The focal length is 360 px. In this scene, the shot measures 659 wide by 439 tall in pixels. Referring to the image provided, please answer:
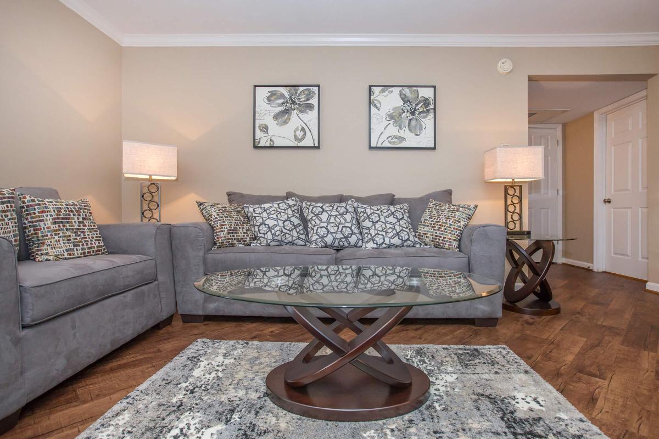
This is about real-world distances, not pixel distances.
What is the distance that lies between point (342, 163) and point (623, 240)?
11.7 ft

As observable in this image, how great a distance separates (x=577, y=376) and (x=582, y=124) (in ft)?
15.1

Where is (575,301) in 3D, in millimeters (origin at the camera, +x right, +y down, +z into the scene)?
(2041, 682, 2961)

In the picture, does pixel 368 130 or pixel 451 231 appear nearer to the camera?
pixel 451 231

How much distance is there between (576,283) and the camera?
3744 mm

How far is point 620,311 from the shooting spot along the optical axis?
2.64 metres

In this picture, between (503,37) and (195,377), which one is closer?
(195,377)

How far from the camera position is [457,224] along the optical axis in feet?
8.06

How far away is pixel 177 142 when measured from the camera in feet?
11.1

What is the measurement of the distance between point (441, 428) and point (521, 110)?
3161 millimetres

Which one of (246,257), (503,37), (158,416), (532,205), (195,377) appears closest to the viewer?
(158,416)

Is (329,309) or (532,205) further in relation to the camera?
(532,205)

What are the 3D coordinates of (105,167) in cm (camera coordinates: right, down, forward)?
(-199, -46, 316)

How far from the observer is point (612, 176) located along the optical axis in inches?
173

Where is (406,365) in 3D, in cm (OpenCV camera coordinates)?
(31, 59, 143)

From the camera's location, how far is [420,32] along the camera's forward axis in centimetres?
325

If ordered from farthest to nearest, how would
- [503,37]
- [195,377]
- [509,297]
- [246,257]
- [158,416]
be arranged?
[503,37], [509,297], [246,257], [195,377], [158,416]

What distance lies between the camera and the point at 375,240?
2.63 metres

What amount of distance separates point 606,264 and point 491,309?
341 centimetres

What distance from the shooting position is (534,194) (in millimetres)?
5434

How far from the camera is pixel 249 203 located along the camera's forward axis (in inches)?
117

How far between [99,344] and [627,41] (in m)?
4.69

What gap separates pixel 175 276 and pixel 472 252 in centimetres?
192
